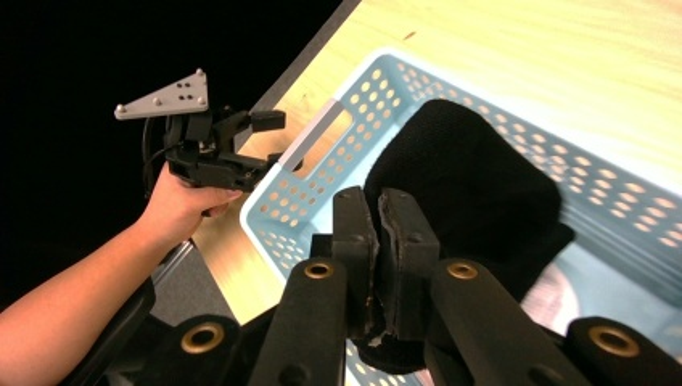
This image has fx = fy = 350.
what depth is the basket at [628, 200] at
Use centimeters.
21.5
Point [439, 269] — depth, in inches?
2.9
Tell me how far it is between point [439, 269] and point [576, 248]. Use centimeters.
24.4
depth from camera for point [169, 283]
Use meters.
1.403
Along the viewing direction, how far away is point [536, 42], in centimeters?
33.4
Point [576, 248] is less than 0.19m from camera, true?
No.
